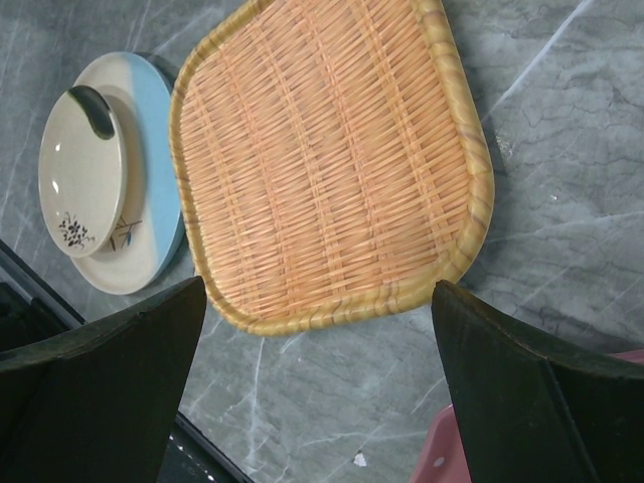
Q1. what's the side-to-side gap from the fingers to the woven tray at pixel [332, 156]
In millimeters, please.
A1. right 6 millimetres

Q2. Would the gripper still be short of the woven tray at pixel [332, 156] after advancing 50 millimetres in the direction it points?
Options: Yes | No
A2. Yes

